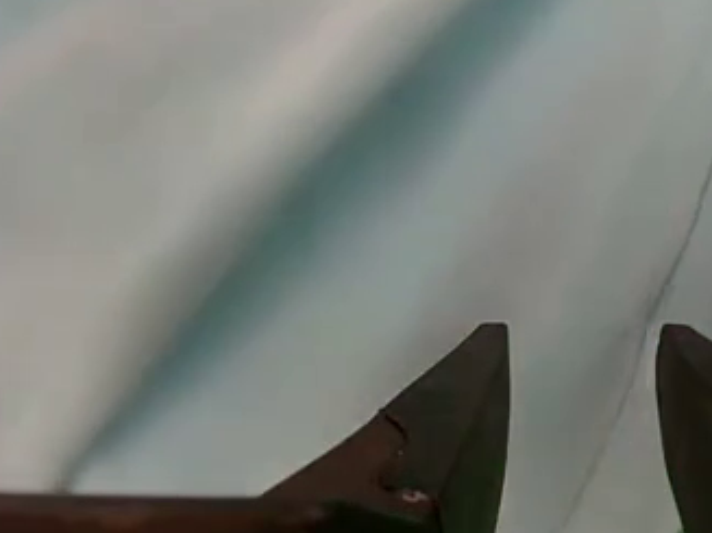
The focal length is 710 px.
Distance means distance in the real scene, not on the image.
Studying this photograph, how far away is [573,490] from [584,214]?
6.0 centimetres

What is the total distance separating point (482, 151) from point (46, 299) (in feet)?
0.320

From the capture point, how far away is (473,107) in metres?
0.151

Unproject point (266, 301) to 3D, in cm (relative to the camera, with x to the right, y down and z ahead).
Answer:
(-1.8, 0.7, 15.8)

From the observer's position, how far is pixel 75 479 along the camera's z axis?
0.554 ft

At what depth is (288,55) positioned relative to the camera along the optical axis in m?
0.156

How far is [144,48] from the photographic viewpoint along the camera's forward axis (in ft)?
0.533

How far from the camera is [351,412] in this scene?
15.4 centimetres

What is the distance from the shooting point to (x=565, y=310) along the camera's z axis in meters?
0.146

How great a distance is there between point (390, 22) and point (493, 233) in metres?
0.050

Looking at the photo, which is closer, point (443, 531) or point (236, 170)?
point (443, 531)

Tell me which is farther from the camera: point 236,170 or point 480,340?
point 236,170

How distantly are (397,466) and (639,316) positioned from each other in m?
0.100

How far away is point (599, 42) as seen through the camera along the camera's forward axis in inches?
5.77

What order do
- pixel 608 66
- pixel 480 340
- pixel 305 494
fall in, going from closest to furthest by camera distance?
1. pixel 305 494
2. pixel 480 340
3. pixel 608 66

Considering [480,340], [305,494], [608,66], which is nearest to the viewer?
[305,494]

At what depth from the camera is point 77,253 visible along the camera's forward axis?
164 millimetres

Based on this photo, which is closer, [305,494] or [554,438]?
[305,494]

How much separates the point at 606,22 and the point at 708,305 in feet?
0.220

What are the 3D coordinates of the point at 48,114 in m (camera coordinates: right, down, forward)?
(-0.065, -0.033, 0.166)

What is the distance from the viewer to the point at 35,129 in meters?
0.167

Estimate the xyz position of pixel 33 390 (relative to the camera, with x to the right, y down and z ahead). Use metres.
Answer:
(-0.066, 0.026, 0.166)

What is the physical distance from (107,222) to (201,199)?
0.070 ft
